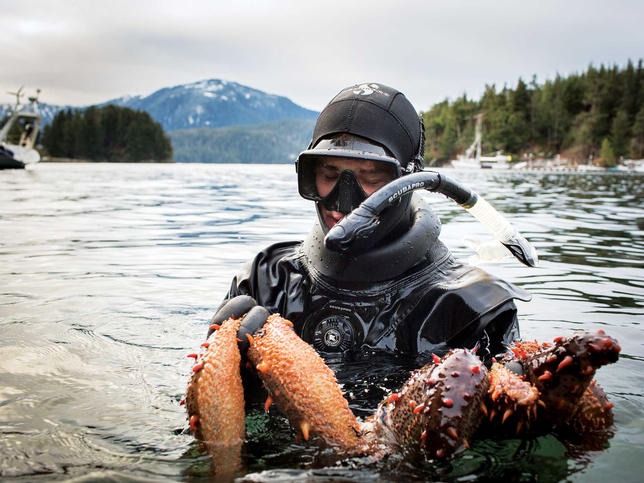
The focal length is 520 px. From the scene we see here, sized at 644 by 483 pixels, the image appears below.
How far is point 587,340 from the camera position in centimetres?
162

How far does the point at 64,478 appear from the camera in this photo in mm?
1747

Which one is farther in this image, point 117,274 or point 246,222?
point 246,222

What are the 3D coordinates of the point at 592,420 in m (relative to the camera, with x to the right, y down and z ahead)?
(1.10, 0.72, 2.09)

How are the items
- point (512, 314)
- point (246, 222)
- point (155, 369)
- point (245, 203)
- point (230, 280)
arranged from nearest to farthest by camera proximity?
point (512, 314) < point (155, 369) < point (230, 280) < point (246, 222) < point (245, 203)

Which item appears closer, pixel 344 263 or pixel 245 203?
pixel 344 263

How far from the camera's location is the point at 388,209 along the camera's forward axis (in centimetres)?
287

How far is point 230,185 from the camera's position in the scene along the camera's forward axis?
25672 mm

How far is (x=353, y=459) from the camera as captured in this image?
1.83 metres

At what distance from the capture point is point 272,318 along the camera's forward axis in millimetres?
2223

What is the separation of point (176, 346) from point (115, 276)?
2551 millimetres

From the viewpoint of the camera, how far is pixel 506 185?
85.1 ft

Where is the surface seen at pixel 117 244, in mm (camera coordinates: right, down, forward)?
(-3094, 51, 7785)

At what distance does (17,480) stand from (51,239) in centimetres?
707

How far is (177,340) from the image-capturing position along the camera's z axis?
12.0ft

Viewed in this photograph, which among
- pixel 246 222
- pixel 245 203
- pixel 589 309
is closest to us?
pixel 589 309

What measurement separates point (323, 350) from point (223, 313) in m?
0.74

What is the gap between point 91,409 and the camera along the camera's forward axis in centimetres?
243

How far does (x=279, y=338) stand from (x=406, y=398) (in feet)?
1.78

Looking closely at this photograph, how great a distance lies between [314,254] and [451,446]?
152 cm

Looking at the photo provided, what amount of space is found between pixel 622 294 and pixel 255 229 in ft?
20.4

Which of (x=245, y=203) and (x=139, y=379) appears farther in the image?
(x=245, y=203)

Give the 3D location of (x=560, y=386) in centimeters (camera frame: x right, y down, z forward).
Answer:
(83, 50, 178)
